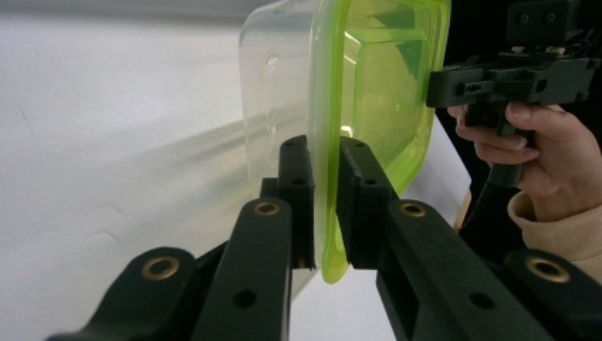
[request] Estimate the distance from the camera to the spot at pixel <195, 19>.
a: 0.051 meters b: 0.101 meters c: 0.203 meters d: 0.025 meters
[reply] c
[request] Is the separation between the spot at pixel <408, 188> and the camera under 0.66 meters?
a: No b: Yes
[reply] b
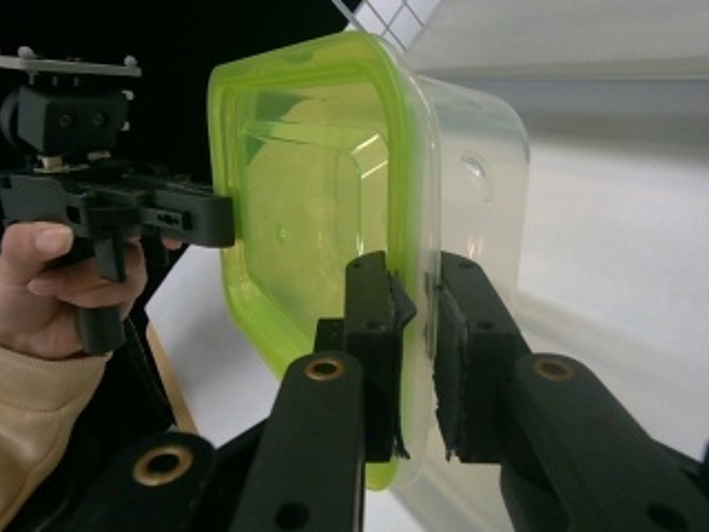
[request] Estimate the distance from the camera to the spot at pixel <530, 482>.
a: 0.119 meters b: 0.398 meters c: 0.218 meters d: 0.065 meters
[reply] d
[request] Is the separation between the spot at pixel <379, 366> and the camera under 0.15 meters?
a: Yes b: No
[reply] a
